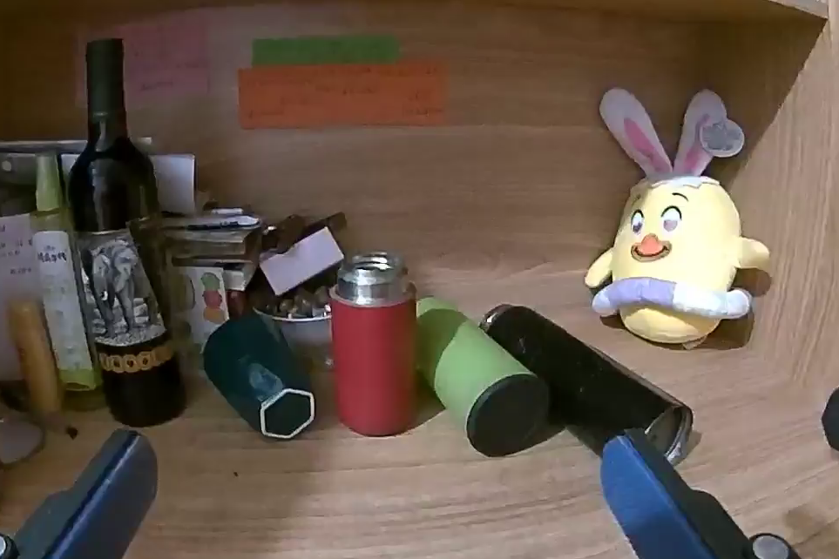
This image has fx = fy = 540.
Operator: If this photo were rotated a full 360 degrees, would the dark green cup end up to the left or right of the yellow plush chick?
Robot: left
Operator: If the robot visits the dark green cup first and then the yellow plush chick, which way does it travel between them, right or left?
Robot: right
